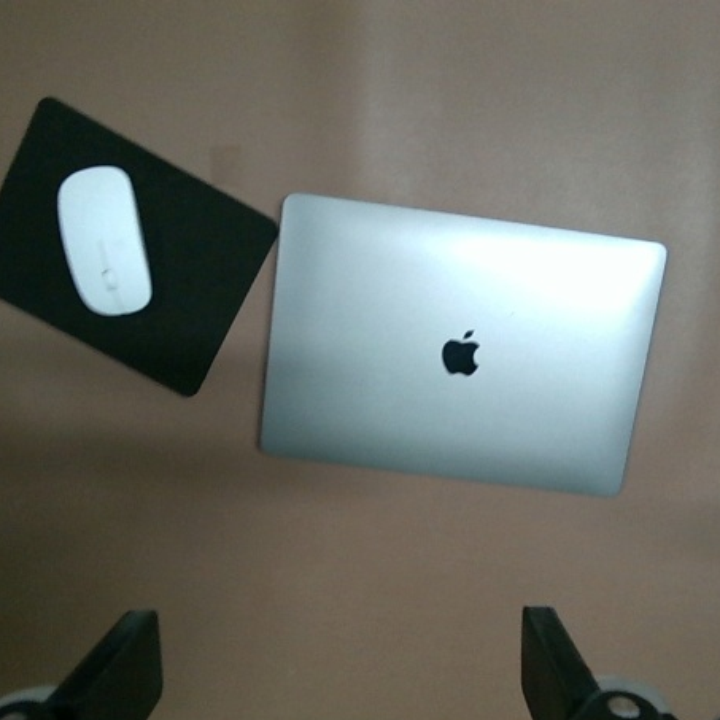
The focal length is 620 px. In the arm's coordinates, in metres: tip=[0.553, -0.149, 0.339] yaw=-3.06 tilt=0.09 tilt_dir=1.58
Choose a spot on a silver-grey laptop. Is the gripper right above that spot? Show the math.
Silver-grey laptop: at (450, 345)
Spot straight below the gripper: (373, 389)
Error right in the picture ≈ 0.063 m
Error up in the picture ≈ 0.034 m
Picture right, in the arm's axes = (cos(yaw), sin(yaw)) = (cos(-3.06), sin(-3.06)) = (-0.997, -0.082)
Picture up, in the arm's axes = (-sin(yaw), cos(yaw)) = (0.082, -0.997)
Move = error right × picture right + error up × picture up = 0.063 × (-0.997, -0.082) + 0.034 × (0.082, -0.997) = (-0.060, -0.039) m
Goal = tip + move = (0.553, -0.149) + (-0.060, -0.039) = (0.493, -0.188) m
Distance to move = √((-0.060)² + (-0.039)²) = 0.072 m
Lined up (within 0.02 m)? 0.072 ≥ 0.02, so no
